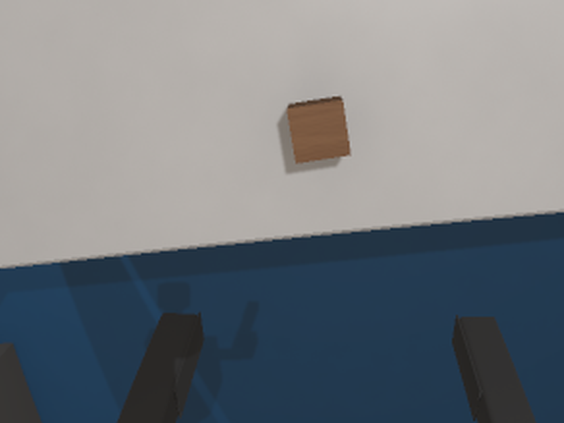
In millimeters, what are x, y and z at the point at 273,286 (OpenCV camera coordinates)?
(-15, 129, 984)

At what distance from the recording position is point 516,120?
0.813 ft

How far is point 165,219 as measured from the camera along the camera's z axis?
27.0cm

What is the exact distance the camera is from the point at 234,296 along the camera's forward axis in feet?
3.257

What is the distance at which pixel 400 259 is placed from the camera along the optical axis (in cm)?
95.9

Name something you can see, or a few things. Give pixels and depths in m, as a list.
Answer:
- cube (317, 130): 0.232 m

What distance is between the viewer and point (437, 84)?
0.807 ft

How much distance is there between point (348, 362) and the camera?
1017mm

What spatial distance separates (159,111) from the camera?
0.256 metres

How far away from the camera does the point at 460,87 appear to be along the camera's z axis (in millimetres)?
246
